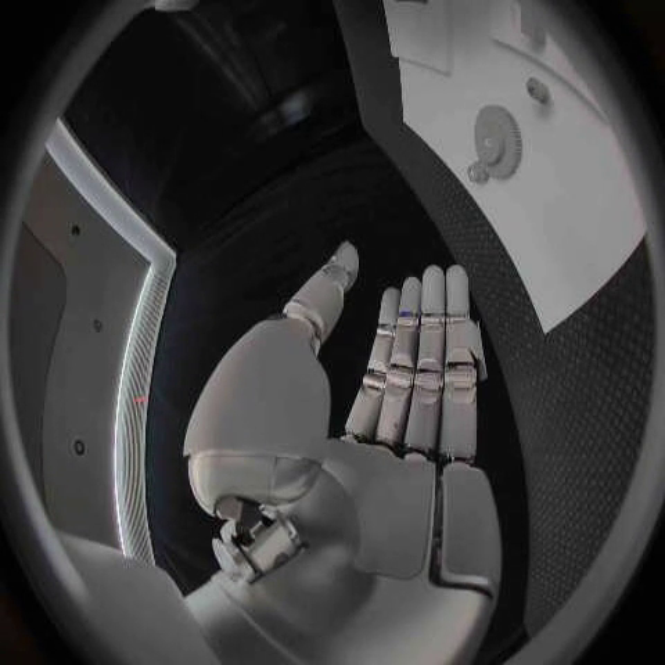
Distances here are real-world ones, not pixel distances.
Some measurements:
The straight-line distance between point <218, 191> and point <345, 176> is 103.3 centimetres.
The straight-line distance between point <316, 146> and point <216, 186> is 81.7 centimetres.
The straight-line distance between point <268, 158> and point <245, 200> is 35.0 centimetres.
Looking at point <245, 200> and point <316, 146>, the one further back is point <245, 200>.
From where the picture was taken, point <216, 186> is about 116.9 centimetres away.
